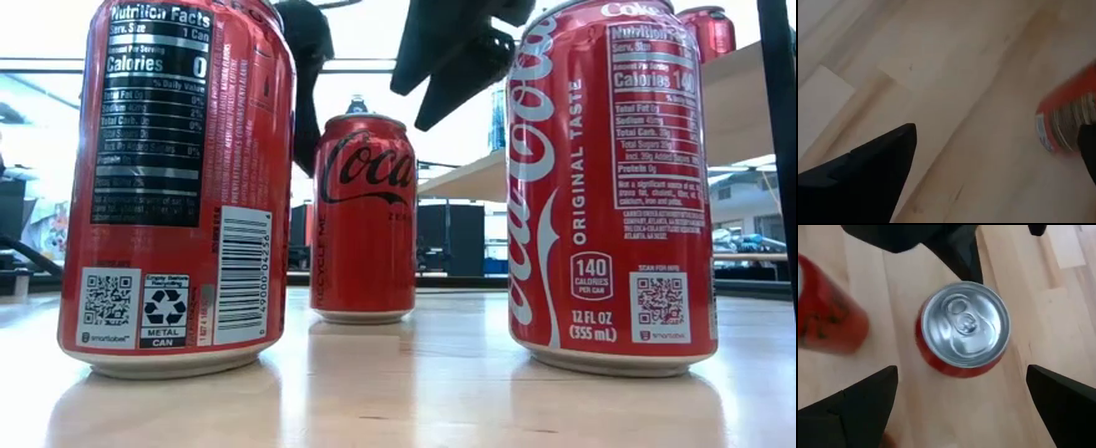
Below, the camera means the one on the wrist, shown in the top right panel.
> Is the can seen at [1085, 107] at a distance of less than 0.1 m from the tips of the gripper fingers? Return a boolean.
True
